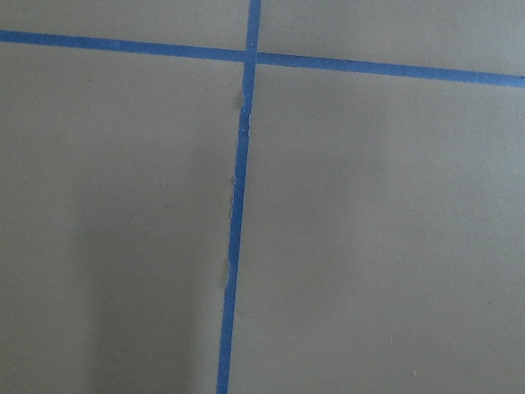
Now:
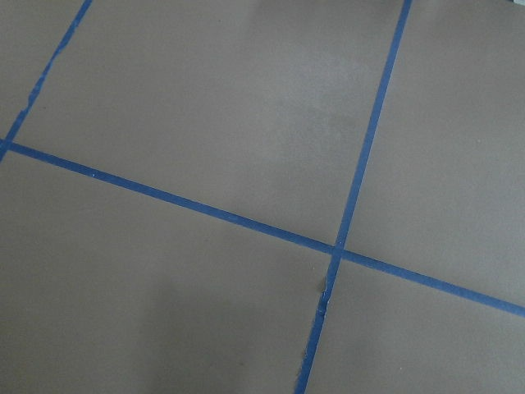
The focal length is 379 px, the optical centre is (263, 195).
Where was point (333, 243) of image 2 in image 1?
[243, 47]
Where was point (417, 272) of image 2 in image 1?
[348, 60]
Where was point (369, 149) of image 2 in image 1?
out of view
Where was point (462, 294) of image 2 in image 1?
[403, 73]
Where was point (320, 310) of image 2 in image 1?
[242, 129]
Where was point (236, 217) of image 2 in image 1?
[118, 43]
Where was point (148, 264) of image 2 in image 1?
[27, 124]
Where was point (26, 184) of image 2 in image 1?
out of view
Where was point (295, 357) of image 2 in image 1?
[224, 185]
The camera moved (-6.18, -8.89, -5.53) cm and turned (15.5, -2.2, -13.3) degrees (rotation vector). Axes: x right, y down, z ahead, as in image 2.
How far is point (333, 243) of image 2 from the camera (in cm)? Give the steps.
In image 1: (243, 47)
Lens distortion: small
With the camera's turn undone = (243, 47) rotated by (-15.5, 2.2, 13.3) degrees = (279, 157)
Shift in y = 157 - 243 = -86 px
Pixels from centre = 157 - 195 = -38 px
Depth = (focal length × move down - pixels from centre × move ahead) / shift = (379 × (-8.89) - (-38) × (-5.53)) / (-86) = (-3369.31 - 210.14) / (-86) = -3579.45 / (-86) = 41.6 cm
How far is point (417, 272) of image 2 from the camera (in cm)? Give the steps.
In image 1: (348, 60)
Lens distortion: small
With the camera's turn undone = (348, 60) rotated by (-15.5, 2.2, 13.3) degrees = (375, 190)
Shift in y = 190 - 272 = -82 px
Pixels from centre = 190 - 195 = -5 px
Depth = (focal length × move down - pixels from centre × move ahead) / shift = (379 × (-8.89) - (-5) × (-5.53)) / (-82) = (-3369.31 - 27.65) / (-82) = -3396.96 / (-82) = 41.4 cm
